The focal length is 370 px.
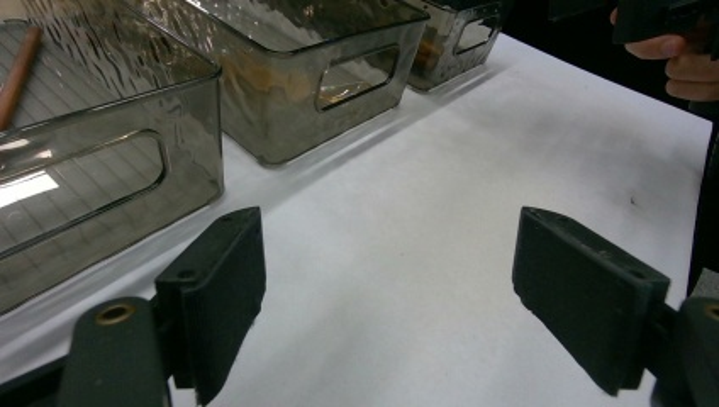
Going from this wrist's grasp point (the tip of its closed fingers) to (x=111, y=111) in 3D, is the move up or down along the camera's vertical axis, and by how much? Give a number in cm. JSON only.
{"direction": "up", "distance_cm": 4.0}

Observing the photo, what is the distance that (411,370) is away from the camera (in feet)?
0.53

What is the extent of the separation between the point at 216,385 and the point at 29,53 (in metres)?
0.31

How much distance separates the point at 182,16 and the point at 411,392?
235 mm

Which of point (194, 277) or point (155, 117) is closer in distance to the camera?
point (194, 277)

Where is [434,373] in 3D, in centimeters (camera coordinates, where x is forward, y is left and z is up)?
(16.3, -3.4, -7.6)

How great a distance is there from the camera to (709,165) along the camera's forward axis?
1.215ft

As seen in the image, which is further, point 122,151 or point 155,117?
point 122,151

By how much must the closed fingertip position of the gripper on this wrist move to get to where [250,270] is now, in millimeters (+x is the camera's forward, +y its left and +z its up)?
(-24, 36, -9)

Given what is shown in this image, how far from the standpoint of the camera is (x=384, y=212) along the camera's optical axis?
229 millimetres

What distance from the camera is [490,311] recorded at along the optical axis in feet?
0.63

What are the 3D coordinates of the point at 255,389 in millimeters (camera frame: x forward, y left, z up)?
(144, 41, -73)

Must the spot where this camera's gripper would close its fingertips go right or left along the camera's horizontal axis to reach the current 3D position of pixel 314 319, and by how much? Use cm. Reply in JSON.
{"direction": "left", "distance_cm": 3.0}

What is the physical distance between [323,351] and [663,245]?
0.852ft

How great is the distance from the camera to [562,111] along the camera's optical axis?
1.274 ft

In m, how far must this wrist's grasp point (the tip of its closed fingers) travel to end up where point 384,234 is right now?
0.10

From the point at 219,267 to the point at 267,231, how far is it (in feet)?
0.42

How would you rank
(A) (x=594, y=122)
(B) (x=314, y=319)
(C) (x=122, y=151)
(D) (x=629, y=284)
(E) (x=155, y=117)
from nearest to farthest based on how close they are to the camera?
(D) (x=629, y=284) < (E) (x=155, y=117) < (B) (x=314, y=319) < (C) (x=122, y=151) < (A) (x=594, y=122)

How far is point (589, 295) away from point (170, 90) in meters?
0.15

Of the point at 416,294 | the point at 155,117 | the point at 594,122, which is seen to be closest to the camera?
the point at 155,117

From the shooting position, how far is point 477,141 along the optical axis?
311 millimetres

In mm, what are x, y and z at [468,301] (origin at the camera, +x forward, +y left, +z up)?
(195, -58, -51)

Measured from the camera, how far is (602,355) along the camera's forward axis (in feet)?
0.23

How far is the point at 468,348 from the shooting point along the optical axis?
0.576 ft

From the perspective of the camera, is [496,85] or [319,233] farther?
[496,85]

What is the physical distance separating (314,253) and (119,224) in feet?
0.30

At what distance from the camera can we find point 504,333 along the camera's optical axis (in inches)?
7.30
